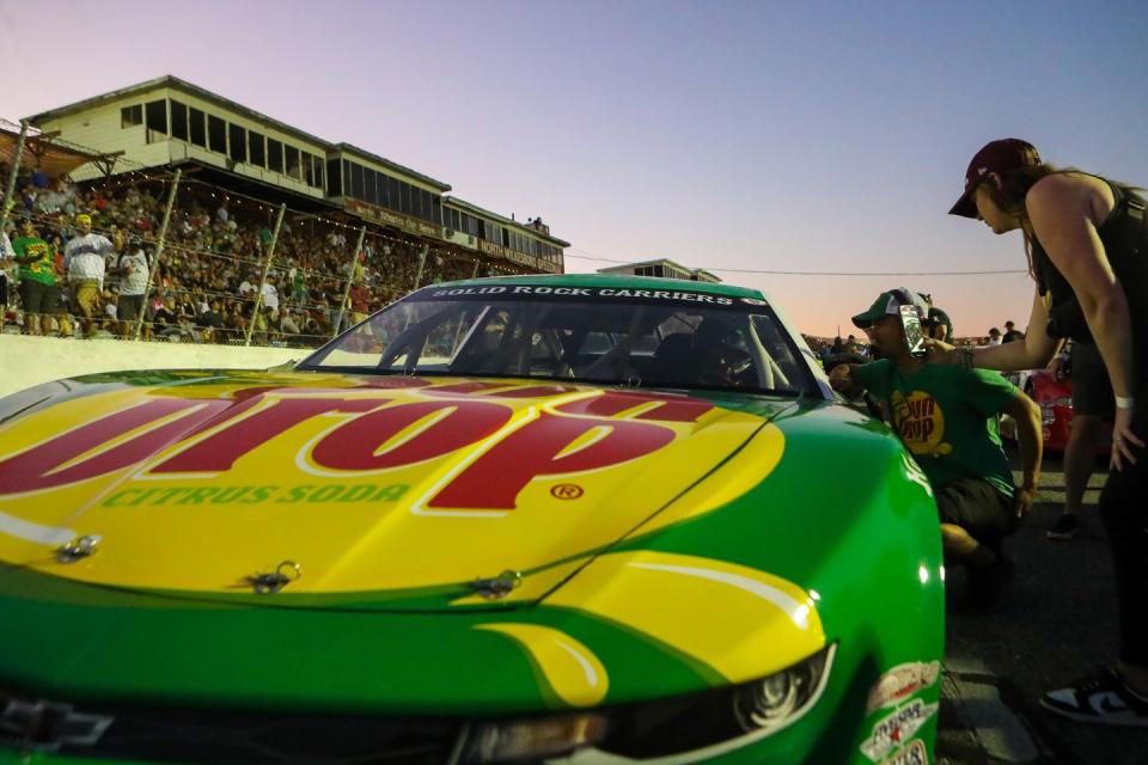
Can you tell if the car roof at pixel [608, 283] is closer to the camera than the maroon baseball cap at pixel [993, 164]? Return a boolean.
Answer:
False
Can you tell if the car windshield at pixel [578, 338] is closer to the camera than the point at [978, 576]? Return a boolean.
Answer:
True
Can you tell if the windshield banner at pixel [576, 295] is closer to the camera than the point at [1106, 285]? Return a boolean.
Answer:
False
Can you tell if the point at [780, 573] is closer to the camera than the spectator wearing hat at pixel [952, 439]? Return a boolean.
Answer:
True
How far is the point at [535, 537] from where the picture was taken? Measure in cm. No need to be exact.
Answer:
Approx. 166 cm.
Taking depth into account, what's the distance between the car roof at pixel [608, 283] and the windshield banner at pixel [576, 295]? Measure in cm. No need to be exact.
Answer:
Approx. 15 cm.
